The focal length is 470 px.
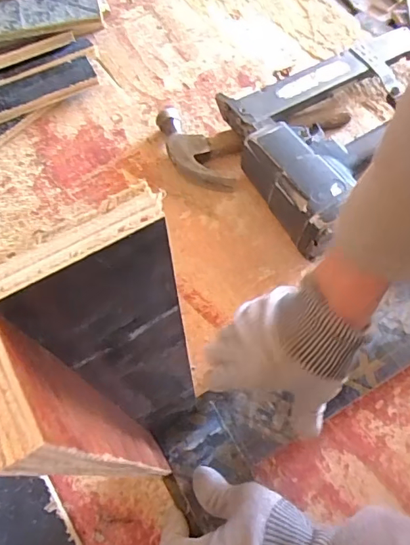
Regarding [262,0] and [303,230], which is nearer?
[303,230]

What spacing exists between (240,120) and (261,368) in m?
0.31

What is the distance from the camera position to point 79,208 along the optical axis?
22.37 inches

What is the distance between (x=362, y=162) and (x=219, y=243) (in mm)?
189

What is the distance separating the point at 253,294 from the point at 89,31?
18.17 inches

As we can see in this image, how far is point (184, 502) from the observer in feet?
1.39

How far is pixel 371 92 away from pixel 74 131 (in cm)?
41.0

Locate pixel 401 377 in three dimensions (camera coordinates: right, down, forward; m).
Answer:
(0.200, 0.107, 0.493)

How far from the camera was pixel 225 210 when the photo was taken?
22.22 inches

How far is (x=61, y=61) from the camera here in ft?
2.07

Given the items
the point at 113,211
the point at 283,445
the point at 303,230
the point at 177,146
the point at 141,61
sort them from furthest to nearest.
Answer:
the point at 141,61 → the point at 177,146 → the point at 303,230 → the point at 283,445 → the point at 113,211

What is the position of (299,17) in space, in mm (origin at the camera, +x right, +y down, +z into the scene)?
(144, -391, 716)

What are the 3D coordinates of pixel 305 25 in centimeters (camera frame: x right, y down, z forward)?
(15.2, -37.4, 70.9)

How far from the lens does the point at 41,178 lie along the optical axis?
58.5cm

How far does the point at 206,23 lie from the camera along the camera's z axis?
2.313 feet

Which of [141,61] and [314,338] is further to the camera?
[141,61]

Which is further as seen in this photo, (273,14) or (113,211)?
(273,14)

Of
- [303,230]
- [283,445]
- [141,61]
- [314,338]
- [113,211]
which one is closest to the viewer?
[113,211]

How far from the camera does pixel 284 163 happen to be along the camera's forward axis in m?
0.51

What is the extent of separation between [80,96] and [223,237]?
28.9cm

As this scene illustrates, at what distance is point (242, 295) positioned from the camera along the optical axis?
20.86 inches

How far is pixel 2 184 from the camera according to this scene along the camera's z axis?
57.9 centimetres

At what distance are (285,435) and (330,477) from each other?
57mm
